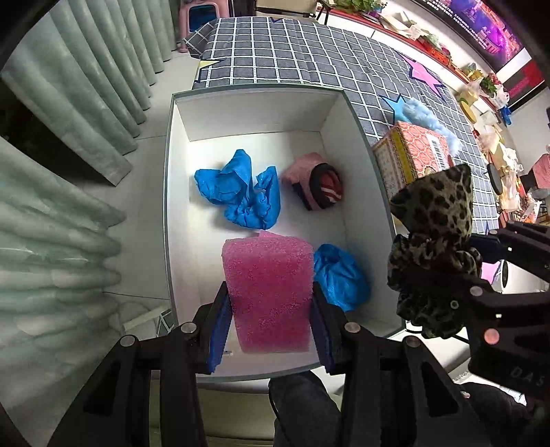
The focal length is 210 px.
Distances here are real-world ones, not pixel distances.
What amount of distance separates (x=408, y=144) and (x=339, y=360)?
17.3 cm

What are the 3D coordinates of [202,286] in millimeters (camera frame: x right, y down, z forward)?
(-81, 63, 239)

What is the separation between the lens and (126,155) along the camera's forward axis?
0.81 metres

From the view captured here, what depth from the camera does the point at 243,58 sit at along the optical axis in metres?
0.31

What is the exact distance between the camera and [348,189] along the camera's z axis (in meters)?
0.25

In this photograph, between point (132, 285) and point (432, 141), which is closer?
point (432, 141)

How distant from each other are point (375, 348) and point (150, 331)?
0.93 m

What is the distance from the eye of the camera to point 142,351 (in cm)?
6.3

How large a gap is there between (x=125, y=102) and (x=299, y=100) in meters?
0.91

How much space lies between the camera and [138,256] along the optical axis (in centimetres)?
75.8

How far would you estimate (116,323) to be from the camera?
0.69 metres

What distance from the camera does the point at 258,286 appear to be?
0.332ft

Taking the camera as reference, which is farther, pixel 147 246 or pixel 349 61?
pixel 147 246

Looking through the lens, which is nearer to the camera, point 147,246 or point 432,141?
point 432,141

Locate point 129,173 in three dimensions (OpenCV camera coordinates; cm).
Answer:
(-65.6, -28.2, 79.8)

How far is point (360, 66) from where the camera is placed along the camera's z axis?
0.35 meters

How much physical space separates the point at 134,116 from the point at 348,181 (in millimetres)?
1046

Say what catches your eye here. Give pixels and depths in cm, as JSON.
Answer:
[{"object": "white box", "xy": [248, 113], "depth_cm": 23.7}, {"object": "pink sponge", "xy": [269, 292], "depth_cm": 10.2}]
